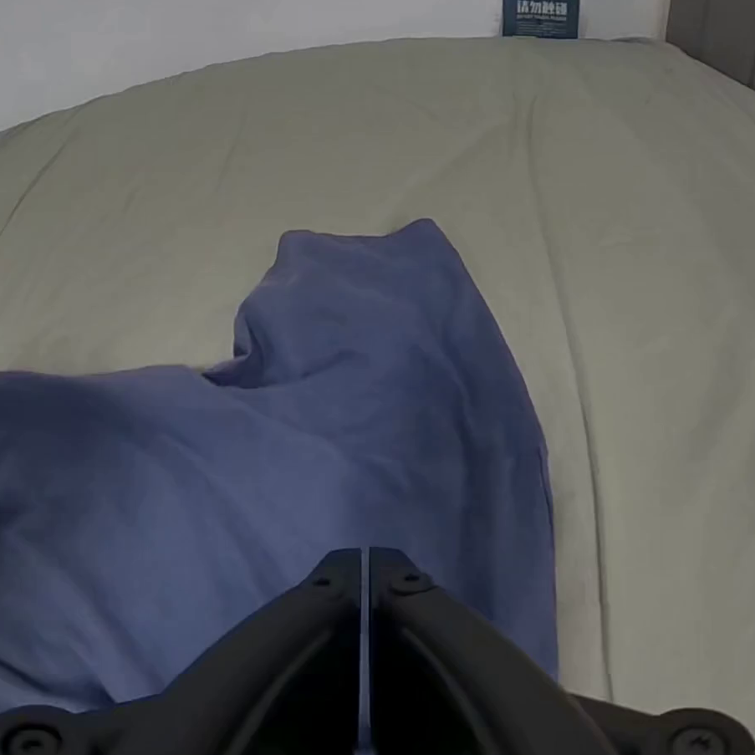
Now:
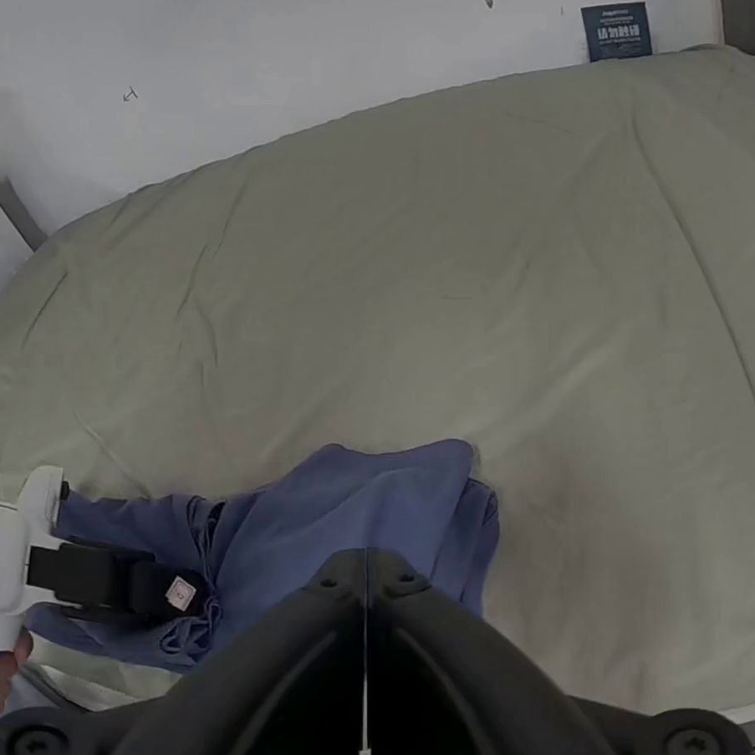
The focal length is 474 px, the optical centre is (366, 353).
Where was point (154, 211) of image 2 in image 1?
out of view
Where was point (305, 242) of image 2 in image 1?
[77, 243]
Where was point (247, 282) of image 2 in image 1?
[4, 294]
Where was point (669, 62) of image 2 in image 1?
[593, 50]
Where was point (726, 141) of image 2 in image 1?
[646, 162]
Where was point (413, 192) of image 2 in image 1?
[217, 185]
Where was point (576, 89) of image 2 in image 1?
[471, 65]
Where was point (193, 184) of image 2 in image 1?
[22, 140]
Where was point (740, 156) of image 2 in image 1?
[662, 186]
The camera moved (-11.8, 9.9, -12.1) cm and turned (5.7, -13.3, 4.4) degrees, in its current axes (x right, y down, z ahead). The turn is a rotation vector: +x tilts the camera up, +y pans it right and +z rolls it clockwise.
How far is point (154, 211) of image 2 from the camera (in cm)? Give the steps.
Match in image 1: out of view, so can't triangulate
Depth ≈ 97.5 cm
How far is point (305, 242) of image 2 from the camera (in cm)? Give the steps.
Match in image 1: (77, 243)
Lens distortion: too large to triangulate
Depth ≈ 61.3 cm
